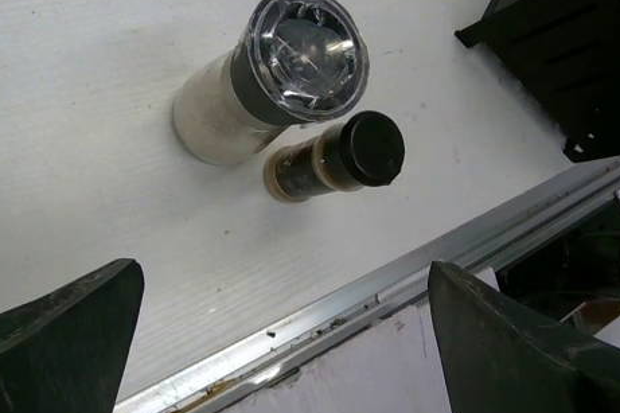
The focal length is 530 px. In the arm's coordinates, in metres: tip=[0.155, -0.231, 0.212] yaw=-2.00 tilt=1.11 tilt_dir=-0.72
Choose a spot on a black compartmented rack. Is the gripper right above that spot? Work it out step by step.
Black compartmented rack: pixel (605, 19)
Going straight down, the gripper lands at: (128, 280)
Error right in the picture: about 0.298 m
Error up in the picture: about 0.192 m
Picture right, in the arm's axes = (cos(yaw), sin(yaw)) = (cos(-2.00), sin(-2.00)) = (-0.416, -0.909)
Picture up, in the arm's axes = (-sin(yaw), cos(yaw)) = (0.909, -0.416)
Move = error right * picture right + error up * picture up = 0.298 * (-0.416, -0.909) + 0.192 * (0.909, -0.416) = (0.051, -0.351) m
Goal = tip + move = (0.155, -0.231) + (0.051, -0.351) = (0.206, -0.582) m
Length of the move = sqrt(0.051^2 + (-0.351)^2) = 0.355 m
Lined up (within 0.02 m)? 0.355 >= 0.02, so no
